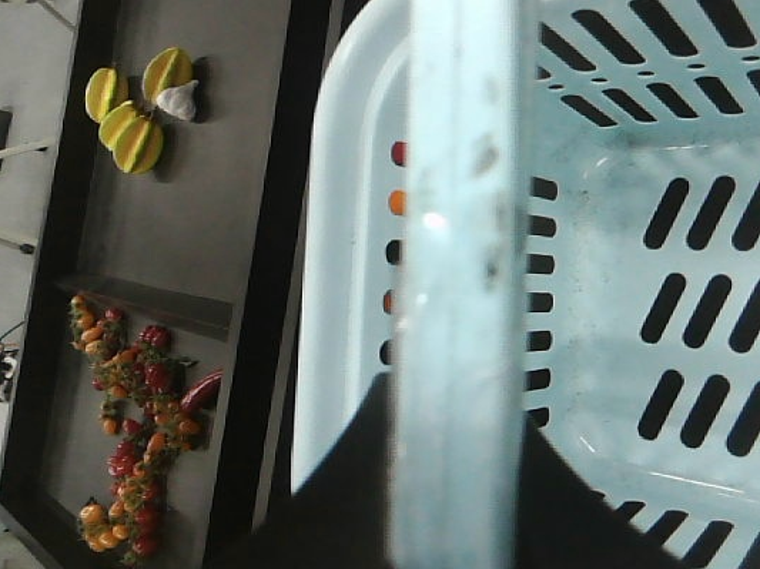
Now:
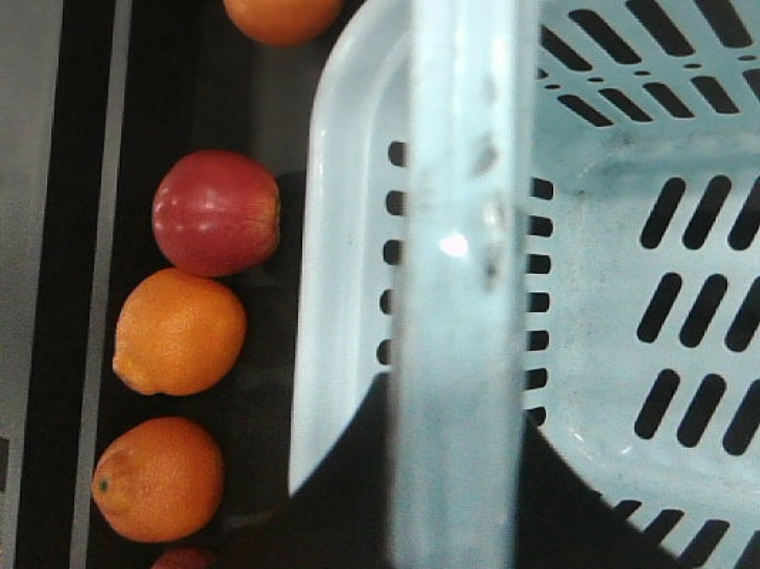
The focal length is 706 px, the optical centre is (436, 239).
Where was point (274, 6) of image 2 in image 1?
out of view
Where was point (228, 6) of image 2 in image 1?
out of view
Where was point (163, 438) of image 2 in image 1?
hidden
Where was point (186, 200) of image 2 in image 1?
hidden
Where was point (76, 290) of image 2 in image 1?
[290, 181]
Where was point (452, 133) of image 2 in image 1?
moved
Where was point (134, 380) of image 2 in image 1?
hidden
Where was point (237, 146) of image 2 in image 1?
hidden
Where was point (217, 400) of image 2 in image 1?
hidden
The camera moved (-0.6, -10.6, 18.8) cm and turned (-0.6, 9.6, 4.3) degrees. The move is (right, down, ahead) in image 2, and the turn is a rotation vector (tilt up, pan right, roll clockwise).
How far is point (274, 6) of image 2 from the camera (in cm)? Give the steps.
Same point in image 1: out of view, so can't triangulate
Estimated depth ~ 48.4 cm
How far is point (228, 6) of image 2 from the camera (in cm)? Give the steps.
Same point in image 1: out of view, so can't triangulate
Estimated depth ~ 50.1 cm
